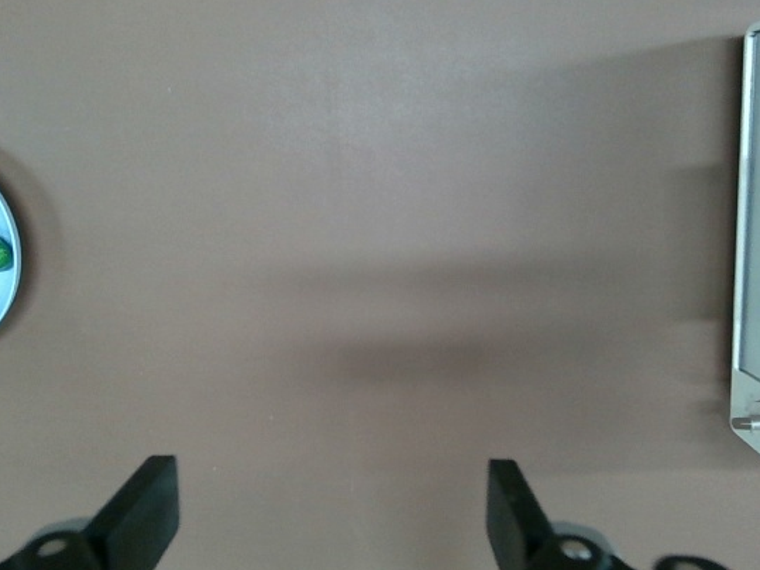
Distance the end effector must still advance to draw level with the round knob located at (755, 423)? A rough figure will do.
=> 0.29 metres forward.
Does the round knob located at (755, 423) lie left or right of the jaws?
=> Right, as far as I can tell.
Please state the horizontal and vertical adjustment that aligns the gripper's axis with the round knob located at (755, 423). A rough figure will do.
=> It's 0.33 metres right and 0.11 metres down in the gripper's frame.
